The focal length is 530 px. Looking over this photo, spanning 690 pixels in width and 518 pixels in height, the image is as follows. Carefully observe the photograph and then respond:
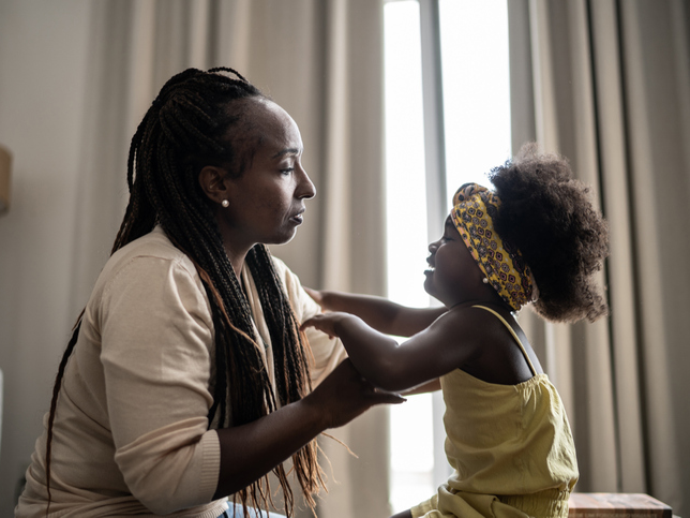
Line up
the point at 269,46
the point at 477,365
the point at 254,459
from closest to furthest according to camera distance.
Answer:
the point at 254,459, the point at 477,365, the point at 269,46

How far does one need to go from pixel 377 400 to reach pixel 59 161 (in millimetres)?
2379

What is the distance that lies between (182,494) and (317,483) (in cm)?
44

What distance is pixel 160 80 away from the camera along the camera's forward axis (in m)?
2.45

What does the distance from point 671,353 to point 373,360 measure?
5.42 ft

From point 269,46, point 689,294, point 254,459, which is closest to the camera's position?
point 254,459

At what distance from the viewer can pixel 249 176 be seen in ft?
3.40

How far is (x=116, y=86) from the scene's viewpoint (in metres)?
2.54

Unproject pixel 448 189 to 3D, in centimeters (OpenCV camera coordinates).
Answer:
(46, -31, 234)

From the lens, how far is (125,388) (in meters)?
0.76

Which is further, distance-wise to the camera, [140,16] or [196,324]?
[140,16]

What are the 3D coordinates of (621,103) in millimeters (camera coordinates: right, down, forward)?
(1124, -631, 2155)

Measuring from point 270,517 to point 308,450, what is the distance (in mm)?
156

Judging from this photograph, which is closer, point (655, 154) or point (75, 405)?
point (75, 405)

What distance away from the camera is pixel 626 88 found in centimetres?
216

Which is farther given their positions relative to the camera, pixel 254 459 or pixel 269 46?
pixel 269 46

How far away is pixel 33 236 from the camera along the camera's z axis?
2.62 metres

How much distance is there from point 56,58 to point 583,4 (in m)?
2.52

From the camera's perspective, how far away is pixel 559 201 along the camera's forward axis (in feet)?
3.64

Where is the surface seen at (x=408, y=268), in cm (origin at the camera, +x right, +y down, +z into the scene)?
(28, 4, 231)

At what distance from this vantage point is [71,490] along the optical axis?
890mm

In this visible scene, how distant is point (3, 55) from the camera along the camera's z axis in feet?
9.05

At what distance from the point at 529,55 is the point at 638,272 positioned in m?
1.00
